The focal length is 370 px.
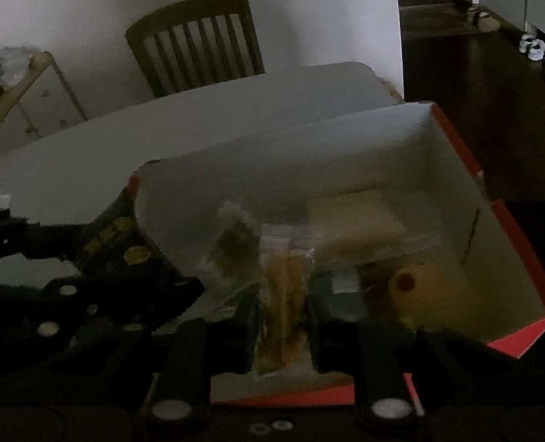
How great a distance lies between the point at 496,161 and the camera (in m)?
1.345

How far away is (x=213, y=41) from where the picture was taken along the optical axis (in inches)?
46.26

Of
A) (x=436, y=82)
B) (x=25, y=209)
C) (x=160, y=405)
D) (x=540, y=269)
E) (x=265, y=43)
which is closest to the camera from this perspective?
(x=160, y=405)

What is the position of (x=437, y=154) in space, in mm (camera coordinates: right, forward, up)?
(143, 301, 58)

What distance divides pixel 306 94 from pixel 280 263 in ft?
1.482

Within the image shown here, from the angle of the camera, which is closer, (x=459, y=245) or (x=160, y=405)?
(x=160, y=405)

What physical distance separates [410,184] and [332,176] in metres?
0.082

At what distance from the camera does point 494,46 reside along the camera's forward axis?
1932 mm

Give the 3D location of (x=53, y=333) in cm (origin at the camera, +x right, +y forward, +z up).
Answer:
(-7.5, 10.8, -3.8)

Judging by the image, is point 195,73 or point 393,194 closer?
point 393,194

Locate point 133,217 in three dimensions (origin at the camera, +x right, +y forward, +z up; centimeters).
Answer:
(-7.3, 18.7, 0.2)

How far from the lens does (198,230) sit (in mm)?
373

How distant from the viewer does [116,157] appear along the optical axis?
55.6cm

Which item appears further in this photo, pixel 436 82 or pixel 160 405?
pixel 436 82

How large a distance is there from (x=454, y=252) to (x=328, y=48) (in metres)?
1.141

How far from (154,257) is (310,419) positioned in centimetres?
14.0

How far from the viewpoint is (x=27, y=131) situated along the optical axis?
3.303 feet

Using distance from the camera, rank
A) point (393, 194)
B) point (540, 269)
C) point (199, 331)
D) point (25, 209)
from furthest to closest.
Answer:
point (25, 209) → point (393, 194) → point (540, 269) → point (199, 331)

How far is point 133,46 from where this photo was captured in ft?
3.733

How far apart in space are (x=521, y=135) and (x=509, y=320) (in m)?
1.599

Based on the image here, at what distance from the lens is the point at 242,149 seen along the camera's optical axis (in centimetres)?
31.8

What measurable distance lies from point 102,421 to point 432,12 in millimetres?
3084

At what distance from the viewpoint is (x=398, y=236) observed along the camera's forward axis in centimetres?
26.5
